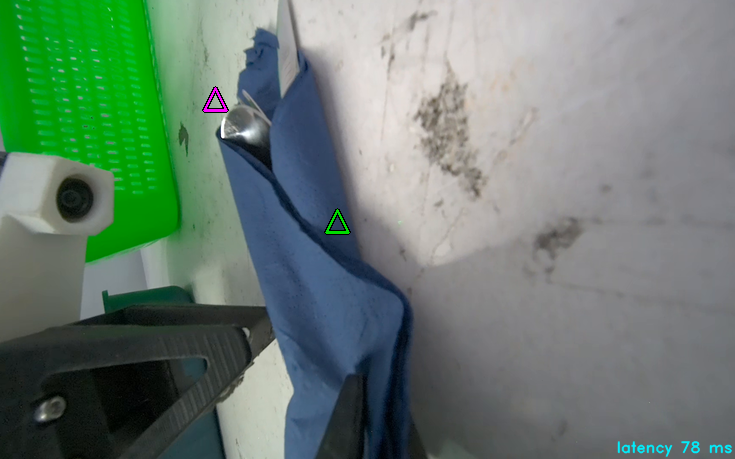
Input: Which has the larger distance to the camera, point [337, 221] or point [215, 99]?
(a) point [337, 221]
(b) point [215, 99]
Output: b
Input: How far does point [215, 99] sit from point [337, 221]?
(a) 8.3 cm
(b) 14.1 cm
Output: b
